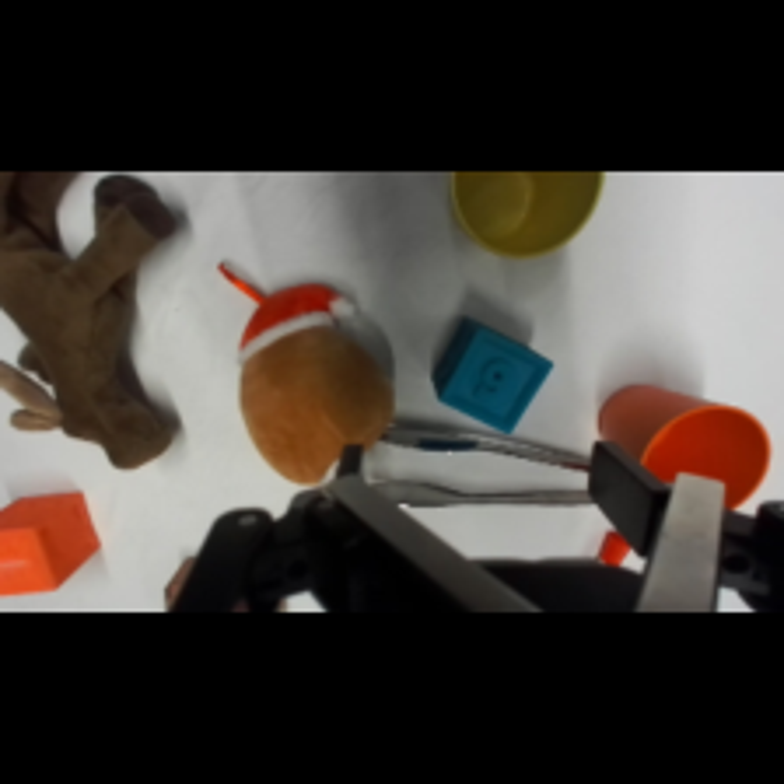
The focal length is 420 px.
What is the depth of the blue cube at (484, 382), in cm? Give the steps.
True size ~ 5.7 cm
Opposite edges: (467, 415), (508, 337)
Size in the image = sqrt((508 - 467)**2 + (415 - 337)**2) = 88 px
Distance = focal length * true size / size in the image = 420 * 5.7 / 88 = 27.2 cm
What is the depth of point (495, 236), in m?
0.292
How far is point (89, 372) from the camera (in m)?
0.278
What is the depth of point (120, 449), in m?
0.287
